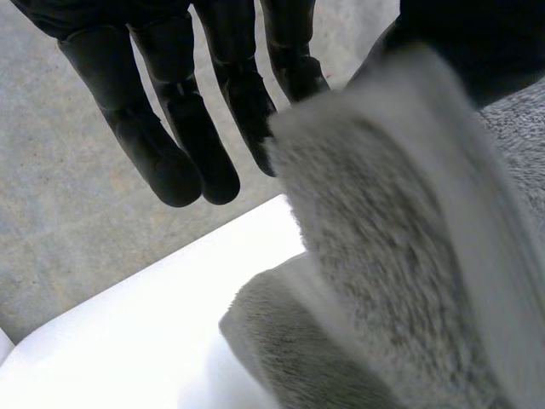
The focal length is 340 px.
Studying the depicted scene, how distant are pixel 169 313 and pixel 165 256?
0.747 ft

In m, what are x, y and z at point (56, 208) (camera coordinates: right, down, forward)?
(-0.342, 0.002, 0.523)

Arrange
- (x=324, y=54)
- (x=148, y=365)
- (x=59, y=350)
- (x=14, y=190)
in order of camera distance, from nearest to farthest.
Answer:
(x=148, y=365) < (x=59, y=350) < (x=14, y=190) < (x=324, y=54)

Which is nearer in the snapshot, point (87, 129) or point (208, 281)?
point (208, 281)

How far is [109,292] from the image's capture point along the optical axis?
0.538m

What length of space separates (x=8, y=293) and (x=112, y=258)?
0.155 metres

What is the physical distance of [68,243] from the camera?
53.5cm

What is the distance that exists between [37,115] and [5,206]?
0.479 feet

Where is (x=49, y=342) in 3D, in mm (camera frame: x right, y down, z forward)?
(-303, 184, 449)

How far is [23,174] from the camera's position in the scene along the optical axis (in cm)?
50.2

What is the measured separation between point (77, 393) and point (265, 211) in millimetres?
368

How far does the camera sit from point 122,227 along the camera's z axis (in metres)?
0.561

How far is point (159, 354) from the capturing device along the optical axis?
31.3cm

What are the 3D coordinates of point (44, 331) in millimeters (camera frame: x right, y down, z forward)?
(-345, 188, 500)

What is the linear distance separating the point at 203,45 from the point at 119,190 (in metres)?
0.287

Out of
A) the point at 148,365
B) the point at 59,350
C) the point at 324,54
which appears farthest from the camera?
the point at 324,54

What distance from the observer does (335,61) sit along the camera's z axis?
2.197ft

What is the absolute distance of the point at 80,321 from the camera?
0.473 metres

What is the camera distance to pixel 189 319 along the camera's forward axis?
350mm

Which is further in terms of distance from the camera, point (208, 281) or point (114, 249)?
point (114, 249)

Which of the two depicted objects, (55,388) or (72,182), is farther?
(72,182)

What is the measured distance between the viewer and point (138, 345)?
0.345m

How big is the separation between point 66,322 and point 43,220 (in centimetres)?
16.2
